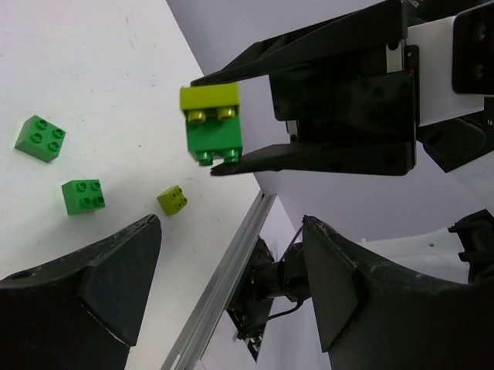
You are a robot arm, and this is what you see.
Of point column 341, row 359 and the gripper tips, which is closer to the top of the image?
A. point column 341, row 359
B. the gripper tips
B.
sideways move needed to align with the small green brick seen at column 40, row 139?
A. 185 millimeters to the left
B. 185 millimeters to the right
A.
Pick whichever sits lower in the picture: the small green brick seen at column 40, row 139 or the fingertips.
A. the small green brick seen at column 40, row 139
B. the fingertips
B.
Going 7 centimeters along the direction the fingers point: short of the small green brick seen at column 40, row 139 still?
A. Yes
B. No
A.
